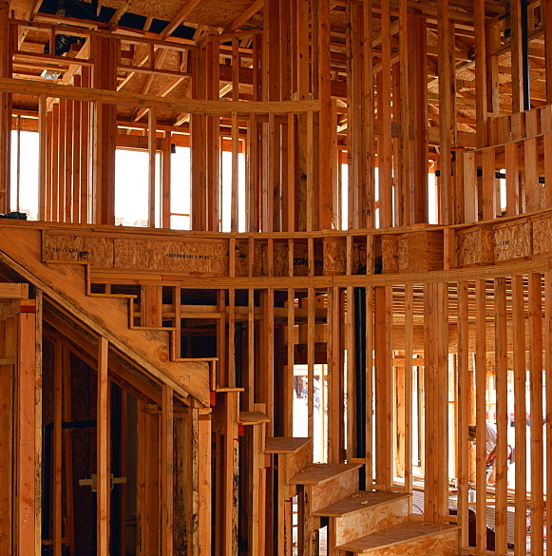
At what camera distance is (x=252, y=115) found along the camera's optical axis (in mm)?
9177

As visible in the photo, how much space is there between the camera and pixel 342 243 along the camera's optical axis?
26.4 feet

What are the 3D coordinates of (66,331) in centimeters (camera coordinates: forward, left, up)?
(742, 191, -49)

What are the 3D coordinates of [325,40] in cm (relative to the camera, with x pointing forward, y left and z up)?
(877, -51, 248)

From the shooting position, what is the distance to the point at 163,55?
41.3 ft

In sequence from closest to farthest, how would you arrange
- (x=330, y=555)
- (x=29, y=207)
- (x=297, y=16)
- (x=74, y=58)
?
(x=330, y=555) → (x=297, y=16) → (x=74, y=58) → (x=29, y=207)

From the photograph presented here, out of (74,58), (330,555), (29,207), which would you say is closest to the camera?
(330,555)

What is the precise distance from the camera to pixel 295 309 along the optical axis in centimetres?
887

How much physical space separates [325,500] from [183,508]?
49.2 inches

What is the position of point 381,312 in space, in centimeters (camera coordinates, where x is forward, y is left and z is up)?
(791, -101, -33)

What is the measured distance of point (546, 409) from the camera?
708 cm

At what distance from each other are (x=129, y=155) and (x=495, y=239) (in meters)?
12.7

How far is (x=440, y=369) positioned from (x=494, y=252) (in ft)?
3.83

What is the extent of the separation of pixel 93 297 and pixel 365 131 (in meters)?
3.48

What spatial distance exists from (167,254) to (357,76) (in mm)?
3069

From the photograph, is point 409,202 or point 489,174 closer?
point 489,174

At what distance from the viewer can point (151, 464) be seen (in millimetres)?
7741

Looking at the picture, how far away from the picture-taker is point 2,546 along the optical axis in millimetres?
7049

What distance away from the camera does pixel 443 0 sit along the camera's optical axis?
8.42 metres

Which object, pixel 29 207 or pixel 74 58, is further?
pixel 29 207

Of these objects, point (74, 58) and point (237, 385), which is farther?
point (74, 58)

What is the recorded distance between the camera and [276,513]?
28.3 ft

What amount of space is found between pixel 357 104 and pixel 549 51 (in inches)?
82.3
